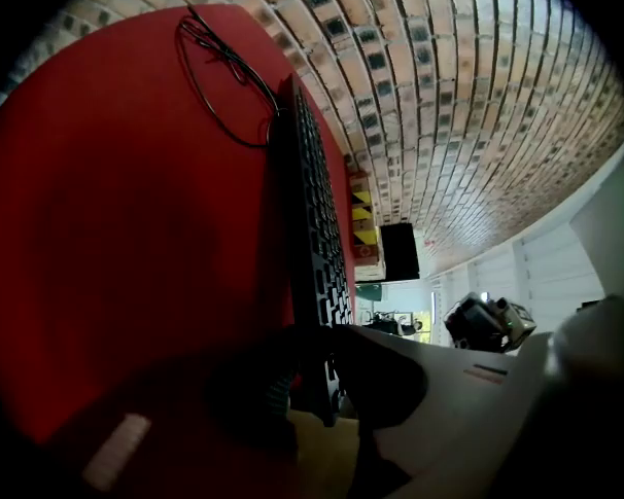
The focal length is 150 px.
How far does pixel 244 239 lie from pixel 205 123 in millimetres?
104

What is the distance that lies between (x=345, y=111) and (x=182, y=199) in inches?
19.60

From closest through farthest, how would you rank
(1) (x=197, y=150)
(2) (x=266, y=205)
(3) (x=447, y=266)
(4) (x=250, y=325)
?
(1) (x=197, y=150) → (4) (x=250, y=325) → (2) (x=266, y=205) → (3) (x=447, y=266)

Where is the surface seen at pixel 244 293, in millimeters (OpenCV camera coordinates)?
(-55, 36, 119)

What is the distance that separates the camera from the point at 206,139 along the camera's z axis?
0.094 m

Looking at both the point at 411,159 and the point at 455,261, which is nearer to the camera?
the point at 411,159

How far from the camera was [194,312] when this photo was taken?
0.082 m

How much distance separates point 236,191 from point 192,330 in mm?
110

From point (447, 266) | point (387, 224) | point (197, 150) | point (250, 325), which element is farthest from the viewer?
point (447, 266)

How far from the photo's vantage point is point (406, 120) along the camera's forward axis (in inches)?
13.93

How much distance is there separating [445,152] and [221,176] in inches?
29.07

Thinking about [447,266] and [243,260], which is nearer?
[243,260]

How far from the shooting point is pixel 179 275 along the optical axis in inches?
3.05

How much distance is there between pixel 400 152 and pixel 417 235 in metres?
0.748

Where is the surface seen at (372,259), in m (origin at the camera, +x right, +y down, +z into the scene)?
(0.198, 0.034, 0.490)

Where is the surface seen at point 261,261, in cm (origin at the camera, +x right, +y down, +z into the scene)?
(-4.7, 1.1, 14.0)

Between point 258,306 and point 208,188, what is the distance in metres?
0.104

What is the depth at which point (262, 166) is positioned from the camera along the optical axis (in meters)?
0.152

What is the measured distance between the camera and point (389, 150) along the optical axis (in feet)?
1.578

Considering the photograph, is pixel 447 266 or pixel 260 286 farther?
pixel 447 266

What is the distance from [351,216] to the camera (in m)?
0.529

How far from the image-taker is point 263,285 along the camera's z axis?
0.454 ft

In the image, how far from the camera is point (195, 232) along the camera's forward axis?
3.50 inches
